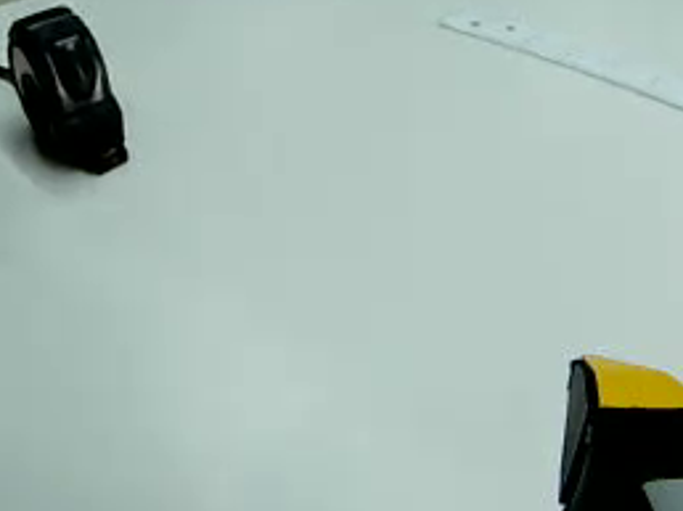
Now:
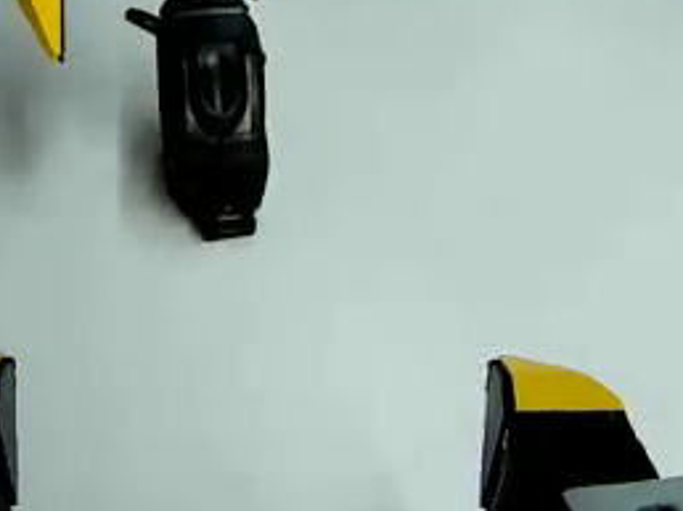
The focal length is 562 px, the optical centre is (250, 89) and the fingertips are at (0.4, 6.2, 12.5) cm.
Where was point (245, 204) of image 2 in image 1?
[116, 140]
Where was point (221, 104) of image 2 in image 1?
[83, 76]
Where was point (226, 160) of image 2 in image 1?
[94, 115]
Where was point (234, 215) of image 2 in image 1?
[112, 149]
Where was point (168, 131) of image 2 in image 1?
[39, 116]
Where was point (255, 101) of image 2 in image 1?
[100, 71]
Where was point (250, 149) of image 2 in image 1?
[107, 103]
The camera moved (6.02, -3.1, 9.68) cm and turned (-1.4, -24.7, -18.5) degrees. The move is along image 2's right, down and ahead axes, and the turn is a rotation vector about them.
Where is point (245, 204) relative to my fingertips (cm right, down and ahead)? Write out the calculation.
Match in image 1: (116, 140)
Lens distortion: small
With the camera's turn undone = (116, 140) rotated by (1.4, 24.7, 18.5) degrees = (351, 120)
Shift in x = 351 - 245 = 106 px
Pixels from centre = 351 - 250 = 101 px
Depth = (focal length × move right - pixels from centre × move ahead) / shift = (562 × 6.02 - 101 × 9.68) / 106 = (3383.24 - 977.68) / 106 = 2405.56 / 106 = 22.7 cm
Right of the camera = (x - centre x) × depth / focal length = (245 - 250) × 22.7 / 562 = -0.2 cm
Down from the camera = (y - centre y) × depth / focal length = (204 - 89) × 22.7 / 562 = 4.6 cm
Offset = (right, down, depth) - fingertips = (-0.2, 4.6, 22.7) - (0.4, 6.2, 12.5) = (-0.6, -1.6, 10.2) cm
Between the fingers? no
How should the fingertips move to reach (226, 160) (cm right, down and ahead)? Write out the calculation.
Match in image 1: (94, 115)
Lens distortion: small
With the camera's turn undone = (94, 115) rotated by (1.4, 24.7, 18.5) degrees = (339, 90)
Shift in x = 339 - 226 = 113 px
Pixels from centre = 339 - 250 = 89 px
Depth = (focal length × move right - pixels from centre × move ahead) / shift = (562 × 6.02 - 89 × 9.68) / 113 = (3383.24 - 861.52) / 113 = 2521.72 / 113 = 22.3 cm
Right of the camera = (x - centre x) × depth / focal length = (226 - 250) × 22.3 / 562 = -1.0 cm
Down from the camera = (y - centre y) × depth / focal length = (160 - 89) × 22.3 / 562 = 2.8 cm
Offset = (right, down, depth) - fingertips = (-1.0, 2.8, 22.3) - (0.4, 6.2, 12.5) = (-1.4, -3.4, 9.8) cm
Between the fingers? no
